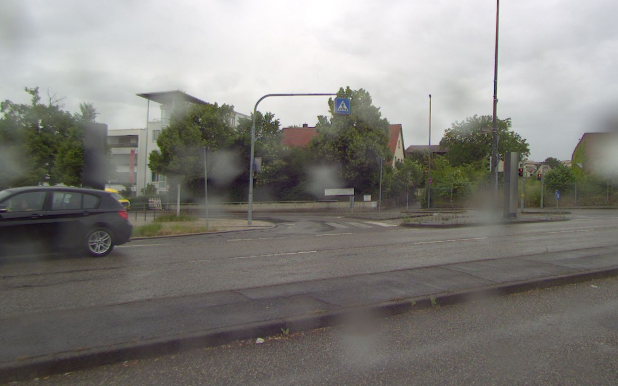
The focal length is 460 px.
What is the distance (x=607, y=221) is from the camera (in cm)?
1805

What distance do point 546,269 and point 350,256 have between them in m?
3.54

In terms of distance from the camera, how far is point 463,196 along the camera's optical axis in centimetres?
4211

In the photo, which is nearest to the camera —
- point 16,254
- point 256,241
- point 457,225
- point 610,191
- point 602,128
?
point 16,254

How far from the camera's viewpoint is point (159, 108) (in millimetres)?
71441

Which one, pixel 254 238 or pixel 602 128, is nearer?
pixel 254 238

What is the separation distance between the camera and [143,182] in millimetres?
77057

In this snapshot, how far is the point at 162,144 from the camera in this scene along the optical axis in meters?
26.7

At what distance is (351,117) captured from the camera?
42299 millimetres

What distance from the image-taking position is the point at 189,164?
27529 mm

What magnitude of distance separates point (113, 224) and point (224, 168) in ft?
132

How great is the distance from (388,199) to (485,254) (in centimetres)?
3895

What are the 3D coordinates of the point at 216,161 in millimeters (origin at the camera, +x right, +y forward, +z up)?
(-9837, 48574, 3262)

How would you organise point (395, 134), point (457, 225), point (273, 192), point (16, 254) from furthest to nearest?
point (395, 134), point (273, 192), point (457, 225), point (16, 254)

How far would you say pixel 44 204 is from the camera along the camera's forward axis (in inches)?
392

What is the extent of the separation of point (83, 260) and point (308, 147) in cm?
3715

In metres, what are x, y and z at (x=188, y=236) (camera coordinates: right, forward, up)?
(-3.50, 13.27, -1.19)

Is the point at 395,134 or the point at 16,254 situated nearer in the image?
the point at 16,254

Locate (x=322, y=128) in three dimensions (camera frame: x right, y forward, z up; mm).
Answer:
(1323, 43124, 5867)

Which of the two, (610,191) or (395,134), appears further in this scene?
(395,134)

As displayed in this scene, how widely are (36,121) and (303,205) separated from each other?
3740 cm

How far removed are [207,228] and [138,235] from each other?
559cm

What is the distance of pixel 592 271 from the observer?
742 centimetres
